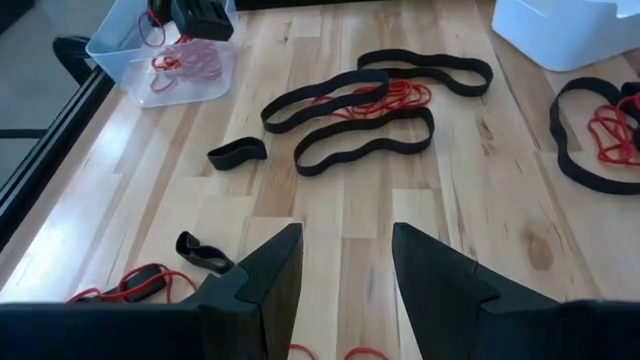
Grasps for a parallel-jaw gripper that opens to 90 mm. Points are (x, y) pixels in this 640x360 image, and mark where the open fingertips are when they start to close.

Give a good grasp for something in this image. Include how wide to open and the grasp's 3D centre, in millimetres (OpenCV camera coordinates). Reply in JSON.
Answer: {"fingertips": [[351, 111], [378, 169]], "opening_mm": 84, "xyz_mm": [42, -44, 328]}

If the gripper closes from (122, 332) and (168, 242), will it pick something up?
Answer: Yes

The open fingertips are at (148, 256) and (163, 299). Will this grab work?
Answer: Yes

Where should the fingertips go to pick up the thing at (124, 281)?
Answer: [[146, 257], [151, 307]]

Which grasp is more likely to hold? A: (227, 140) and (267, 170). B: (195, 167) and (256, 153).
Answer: A

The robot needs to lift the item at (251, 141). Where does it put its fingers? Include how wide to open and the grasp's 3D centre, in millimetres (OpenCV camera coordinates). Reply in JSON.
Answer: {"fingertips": [[199, 167], [280, 146]], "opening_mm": 84, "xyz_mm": [-84, -27, 330]}

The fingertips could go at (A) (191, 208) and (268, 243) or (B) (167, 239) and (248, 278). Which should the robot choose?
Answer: B

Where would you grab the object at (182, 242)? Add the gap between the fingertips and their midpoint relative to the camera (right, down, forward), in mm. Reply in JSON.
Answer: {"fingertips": [[187, 278], [221, 237]], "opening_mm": 42, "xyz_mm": [-98, 63, 270]}

